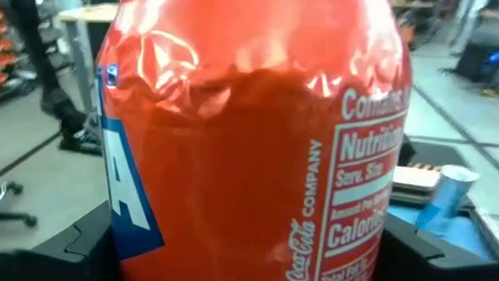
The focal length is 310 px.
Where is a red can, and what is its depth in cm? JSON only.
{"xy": [254, 64], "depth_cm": 5.3}
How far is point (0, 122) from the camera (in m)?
2.826
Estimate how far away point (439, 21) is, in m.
4.590
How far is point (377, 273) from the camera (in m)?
0.074
